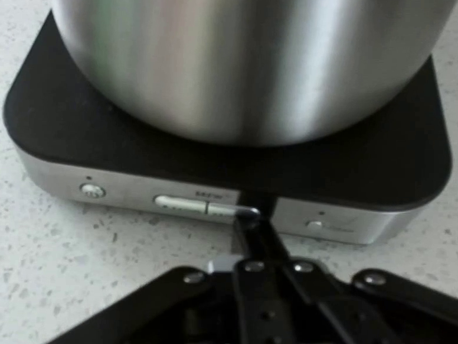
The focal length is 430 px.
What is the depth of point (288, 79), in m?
0.134
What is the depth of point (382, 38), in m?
0.129
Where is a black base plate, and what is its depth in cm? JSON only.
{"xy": [375, 168], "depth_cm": 15.7}
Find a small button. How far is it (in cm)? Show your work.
Position in the image: (167, 202)
Opposite edges: (154, 200), (206, 207)
Span in the image = sqrt((206 - 154)^2 + (207 - 200)^2) = 52 px
Physical span: about 2.0 cm
Distance from the camera = focal length * physical span / span in the image = 430 * 2.0 / 52 = 16.5 cm
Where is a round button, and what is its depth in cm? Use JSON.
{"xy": [91, 190], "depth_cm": 16.9}
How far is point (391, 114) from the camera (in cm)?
17.0
